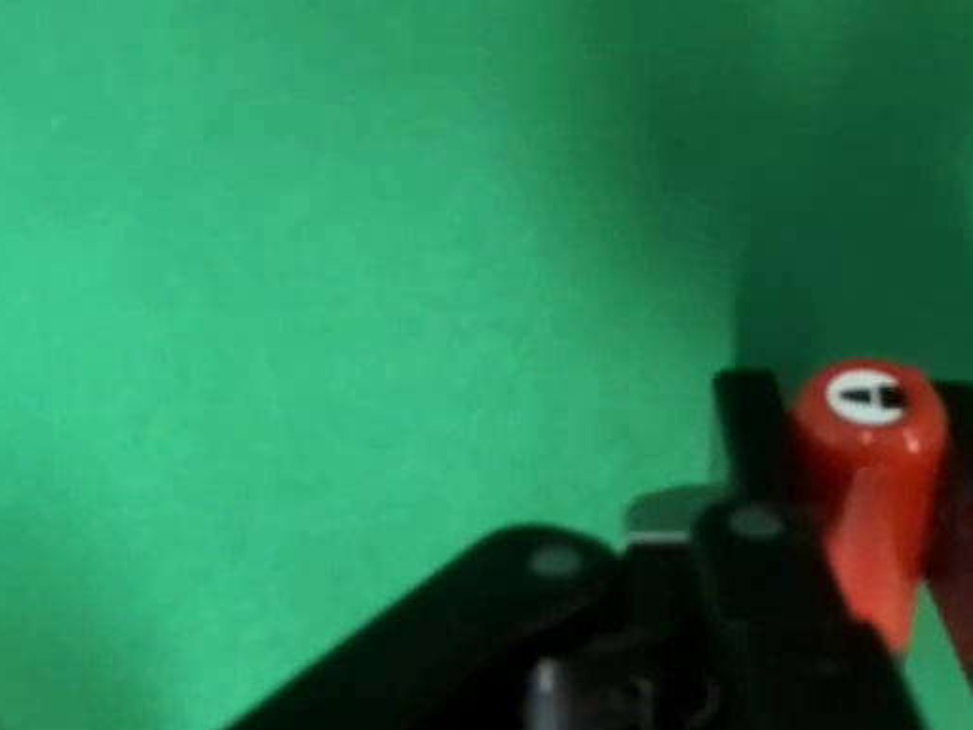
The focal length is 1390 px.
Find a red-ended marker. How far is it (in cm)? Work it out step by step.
Pixel: (865, 409)
Edges: (854, 362), (915, 607)
Size in the image = sqrt((915 - 854)^2 + (607 - 362)^2) = 252 px
Actual size: about 2.9 cm
Depth = focal length * actual size / size in the image = 1390 * 2.9 / 252 = 16.0 cm
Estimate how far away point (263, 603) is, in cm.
20.6
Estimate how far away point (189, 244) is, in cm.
18.0
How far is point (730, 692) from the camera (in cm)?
9.9
